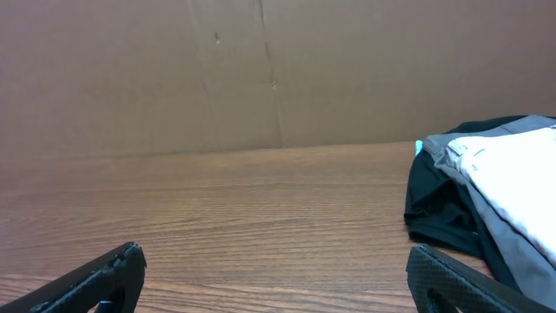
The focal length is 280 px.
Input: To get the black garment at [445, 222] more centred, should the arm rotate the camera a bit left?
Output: no
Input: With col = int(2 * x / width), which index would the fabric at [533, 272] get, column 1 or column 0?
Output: column 1
